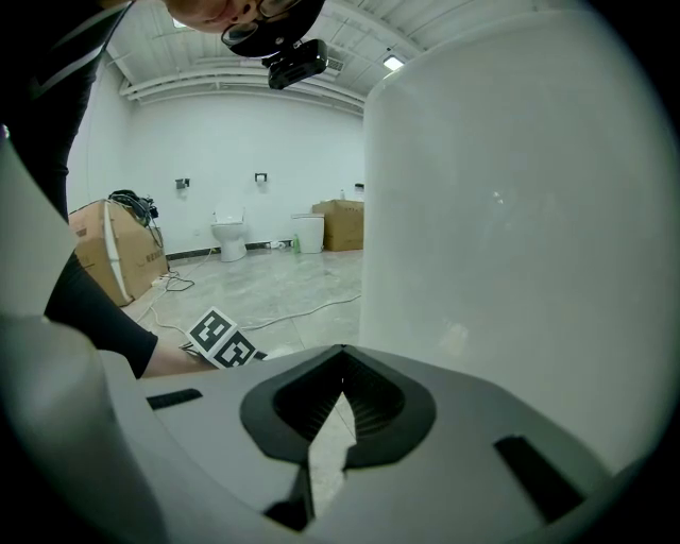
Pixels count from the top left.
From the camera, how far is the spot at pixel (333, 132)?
224.8 cm
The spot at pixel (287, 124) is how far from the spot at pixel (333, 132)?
77.7 cm
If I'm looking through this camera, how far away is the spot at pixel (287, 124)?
189.9 cm
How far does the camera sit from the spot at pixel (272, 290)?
86.9 cm
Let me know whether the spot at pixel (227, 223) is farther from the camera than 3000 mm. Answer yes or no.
no
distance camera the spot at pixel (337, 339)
51.0 cm
